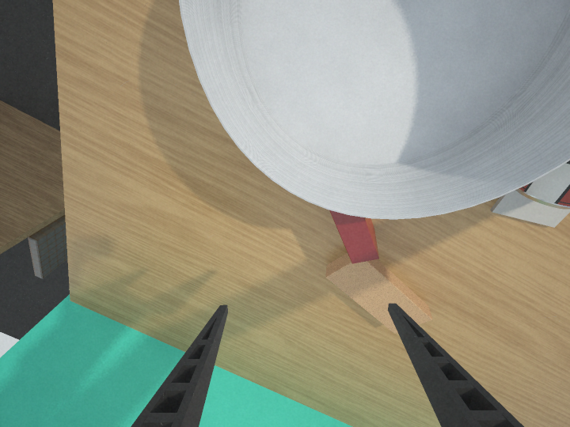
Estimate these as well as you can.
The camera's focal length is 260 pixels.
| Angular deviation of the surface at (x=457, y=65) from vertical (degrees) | 90 |
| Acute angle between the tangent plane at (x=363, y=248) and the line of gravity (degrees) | 90 |
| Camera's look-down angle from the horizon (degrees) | 55 |
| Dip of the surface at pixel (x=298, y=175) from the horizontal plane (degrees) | 89 |
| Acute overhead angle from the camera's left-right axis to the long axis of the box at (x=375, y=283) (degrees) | 42 |
